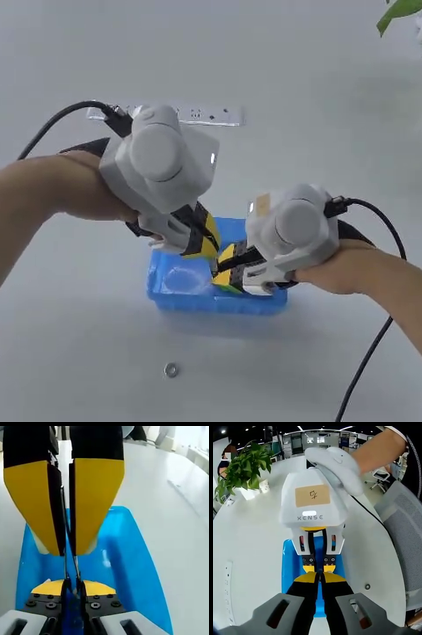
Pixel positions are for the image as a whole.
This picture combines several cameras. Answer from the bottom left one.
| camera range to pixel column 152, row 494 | 11.8in. |
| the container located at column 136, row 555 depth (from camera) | 5.5in. |
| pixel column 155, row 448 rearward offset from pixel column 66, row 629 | 24.0in. |
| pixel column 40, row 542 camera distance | 2.4in. |
